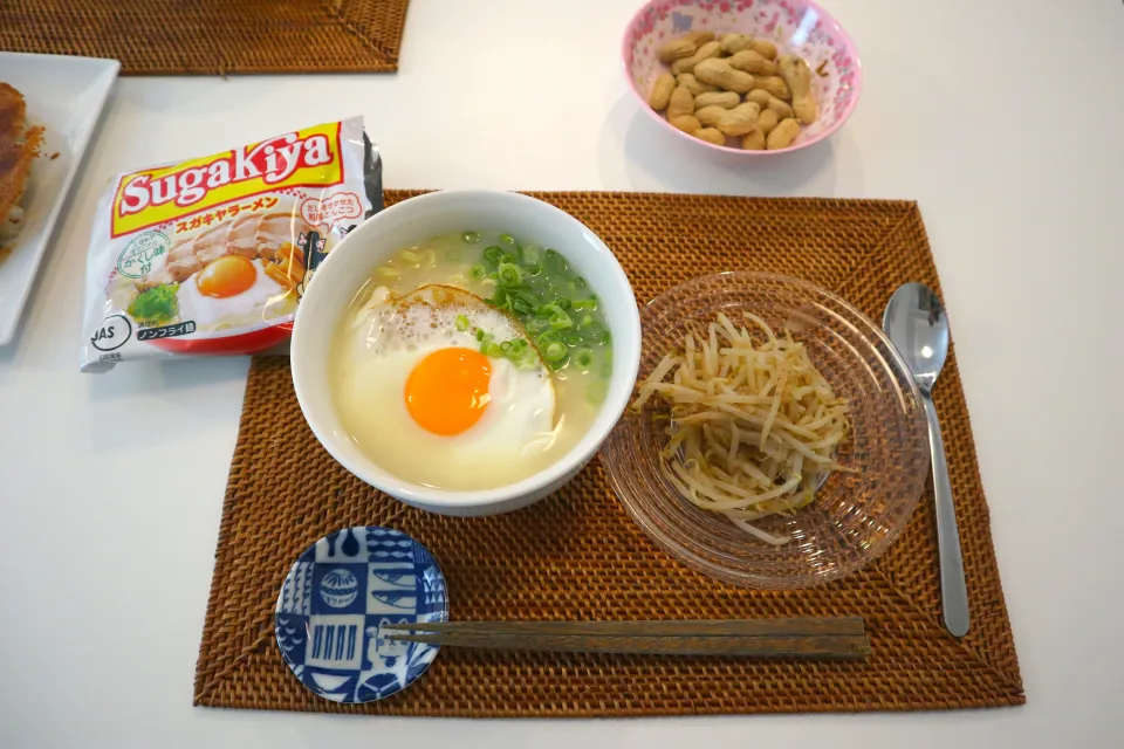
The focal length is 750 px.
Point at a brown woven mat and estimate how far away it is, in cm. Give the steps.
Position in the image: (598, 530)
Opposite edges: (212, 589), (973, 466)
Size in pixels = sqrt((973 - 212)^2 + (589 - 466)^2) = 771 px
True size ≈ 35.9 cm
Distance = focal length * true size / size in pixels = 750 * 35.9 / 771 = 34.9 cm
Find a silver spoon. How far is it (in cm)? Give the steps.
Position in the image: (924, 364)
Opposite edges: (910, 283), (963, 634)
Size in pixels = sqrt((963 - 910)^2 + (634 - 283)^2) = 355 px
True size ≈ 18.6 cm
Distance = focal length * true size / size in pixels = 750 * 18.6 / 355 = 39.3 cm
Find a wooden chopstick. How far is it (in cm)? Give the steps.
Position in the image: (656, 638)
Opposite edges: (382, 627), (867, 641)
Size in pixels = sqrt((867 - 382)^2 + (641 - 627)^2) = 485 px
True size ≈ 21.3 cm
Distance = focal length * true size / size in pixels = 750 * 21.3 / 485 = 32.9 cm
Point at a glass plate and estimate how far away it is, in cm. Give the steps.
Position in the image: (841, 497)
Opposite edges: (752, 273), (813, 584)
Size in pixels = sqrt((813 - 752)^2 + (584 - 273)^2) = 317 px
True size ≈ 15.2 cm
Distance = focal length * true size / size in pixels = 750 * 15.2 / 317 = 36.0 cm
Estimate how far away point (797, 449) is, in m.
0.354
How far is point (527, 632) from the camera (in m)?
0.330
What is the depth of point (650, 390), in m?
0.363
